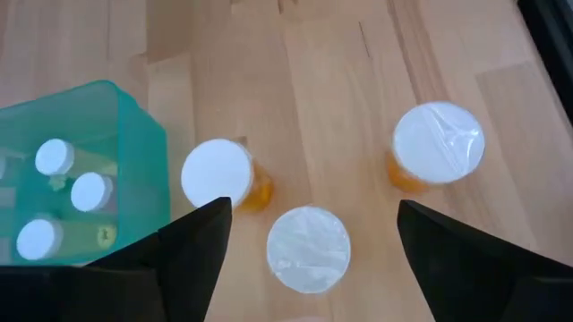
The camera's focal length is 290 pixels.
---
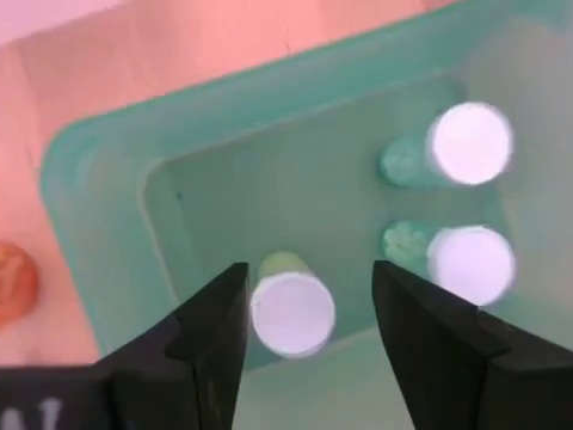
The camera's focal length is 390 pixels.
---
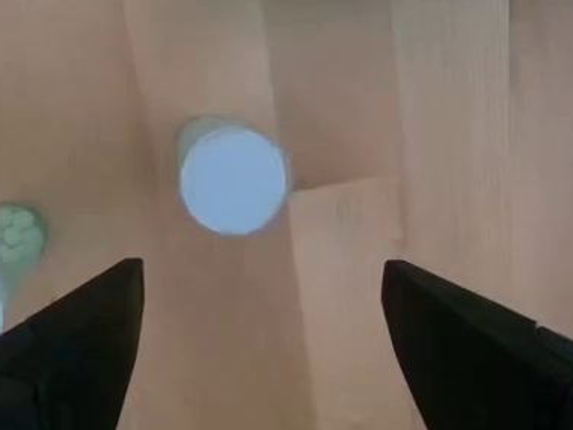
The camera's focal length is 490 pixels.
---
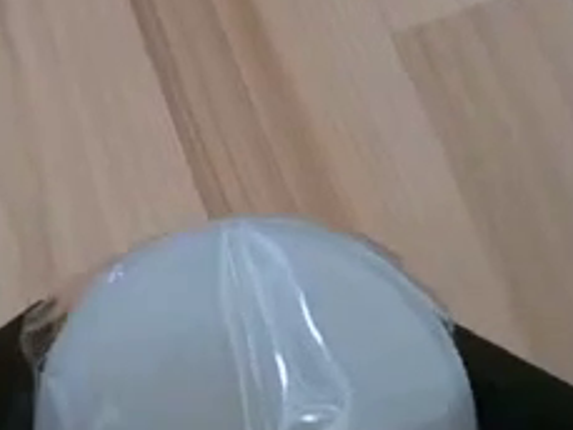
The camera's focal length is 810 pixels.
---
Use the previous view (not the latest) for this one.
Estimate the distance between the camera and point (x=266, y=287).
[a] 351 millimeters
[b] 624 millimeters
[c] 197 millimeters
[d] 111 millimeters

c

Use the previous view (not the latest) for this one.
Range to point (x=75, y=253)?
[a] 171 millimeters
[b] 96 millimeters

a

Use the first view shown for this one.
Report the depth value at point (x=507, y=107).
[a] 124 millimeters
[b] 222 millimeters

b

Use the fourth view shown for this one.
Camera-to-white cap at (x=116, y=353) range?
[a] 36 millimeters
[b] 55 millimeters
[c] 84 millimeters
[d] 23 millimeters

c

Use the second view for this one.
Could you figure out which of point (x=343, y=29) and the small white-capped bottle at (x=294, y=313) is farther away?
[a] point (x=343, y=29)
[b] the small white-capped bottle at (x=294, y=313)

a

